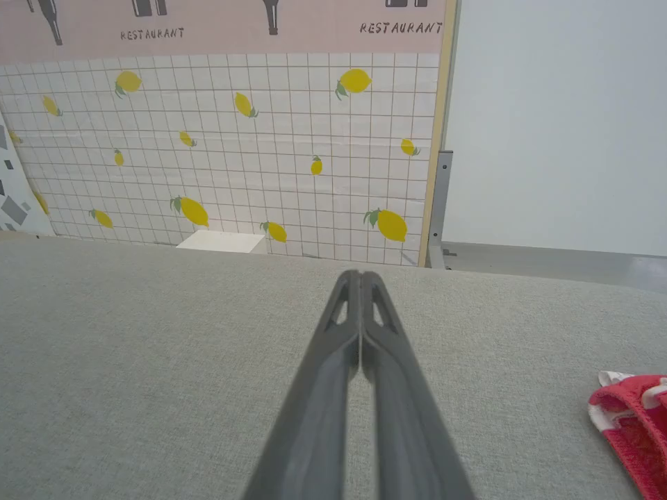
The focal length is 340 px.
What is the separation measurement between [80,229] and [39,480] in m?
1.204

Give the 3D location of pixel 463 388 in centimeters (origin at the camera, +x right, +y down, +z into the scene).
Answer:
(10.2, 10.8, 26.3)

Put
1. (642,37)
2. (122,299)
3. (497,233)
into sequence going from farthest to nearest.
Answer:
(497,233) → (642,37) → (122,299)

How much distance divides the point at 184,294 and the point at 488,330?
0.320 m

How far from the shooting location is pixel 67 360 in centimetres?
30.0

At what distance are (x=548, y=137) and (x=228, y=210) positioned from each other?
922mm

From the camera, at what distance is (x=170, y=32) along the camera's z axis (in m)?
0.819

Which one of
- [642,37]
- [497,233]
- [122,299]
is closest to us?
[122,299]

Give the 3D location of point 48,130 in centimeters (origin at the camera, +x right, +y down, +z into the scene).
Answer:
(-84.3, -35.3, 102.7)

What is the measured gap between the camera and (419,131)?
0.804 metres

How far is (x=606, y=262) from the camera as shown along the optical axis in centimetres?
102.7

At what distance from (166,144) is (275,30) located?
1.426 feet

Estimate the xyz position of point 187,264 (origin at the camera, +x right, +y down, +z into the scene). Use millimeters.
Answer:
(-187, 20, 453)

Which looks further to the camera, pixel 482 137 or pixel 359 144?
pixel 482 137

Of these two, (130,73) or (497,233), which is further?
(497,233)

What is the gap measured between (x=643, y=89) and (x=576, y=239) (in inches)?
16.89

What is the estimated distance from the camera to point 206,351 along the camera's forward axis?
12.05 inches

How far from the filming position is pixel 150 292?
15.51 inches

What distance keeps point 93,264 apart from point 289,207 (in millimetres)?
567

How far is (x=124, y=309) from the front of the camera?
1.196 ft

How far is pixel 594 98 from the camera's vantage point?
83.7 cm

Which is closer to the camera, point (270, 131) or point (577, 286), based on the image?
point (577, 286)

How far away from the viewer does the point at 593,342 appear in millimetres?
308
